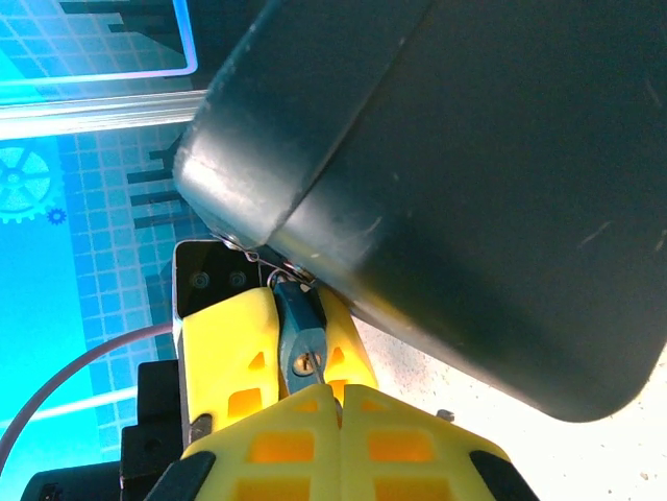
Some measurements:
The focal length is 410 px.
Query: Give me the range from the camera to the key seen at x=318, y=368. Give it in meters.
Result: 0.113 m.
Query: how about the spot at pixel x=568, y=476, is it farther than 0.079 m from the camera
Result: Yes.
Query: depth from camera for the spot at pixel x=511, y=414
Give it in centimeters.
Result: 22.7 cm.
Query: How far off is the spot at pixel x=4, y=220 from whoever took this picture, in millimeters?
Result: 693 mm.
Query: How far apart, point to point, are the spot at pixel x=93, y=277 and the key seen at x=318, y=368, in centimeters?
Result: 72.8 cm.
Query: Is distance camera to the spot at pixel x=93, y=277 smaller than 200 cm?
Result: Yes.
